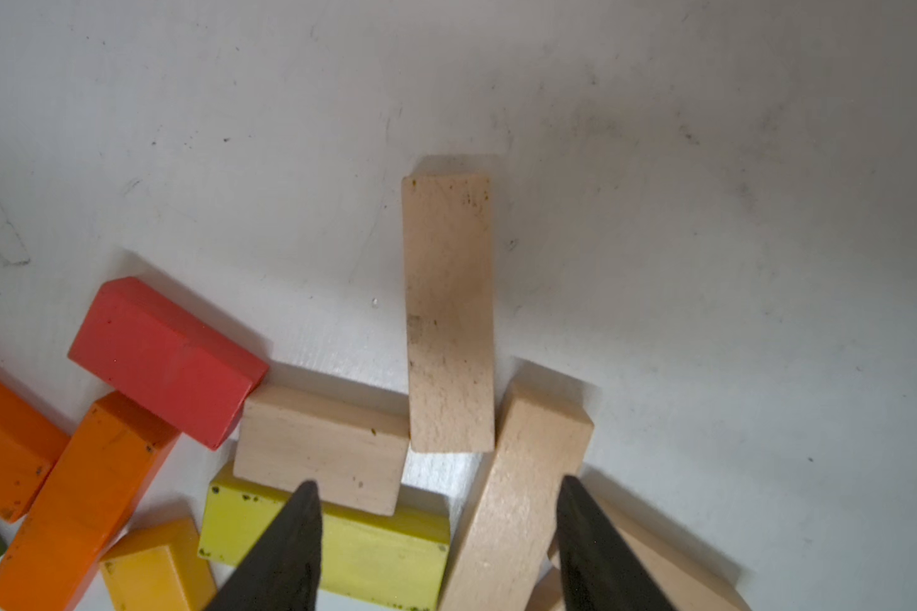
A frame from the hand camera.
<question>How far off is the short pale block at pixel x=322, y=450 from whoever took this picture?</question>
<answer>The distance from the camera to the short pale block at pixel x=322, y=450 is 15 cm.</answer>
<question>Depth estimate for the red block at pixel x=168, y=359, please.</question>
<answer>The red block at pixel x=168, y=359 lies at roughly 15 cm from the camera.</answer>
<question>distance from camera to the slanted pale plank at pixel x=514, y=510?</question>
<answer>The camera sees the slanted pale plank at pixel x=514, y=510 at a depth of 16 cm.</answer>
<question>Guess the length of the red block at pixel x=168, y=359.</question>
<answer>Tip to tip, the red block at pixel x=168, y=359 measures about 6 cm.</answer>
